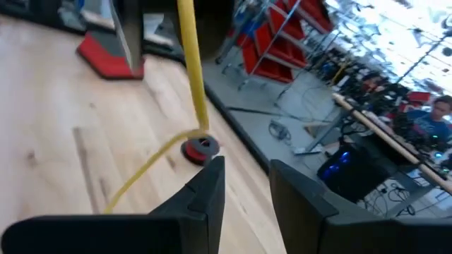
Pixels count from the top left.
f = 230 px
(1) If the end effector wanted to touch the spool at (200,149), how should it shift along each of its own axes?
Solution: left by 6.0 cm; down by 12.5 cm; forward by 28.0 cm
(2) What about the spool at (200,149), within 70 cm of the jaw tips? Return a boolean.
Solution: true
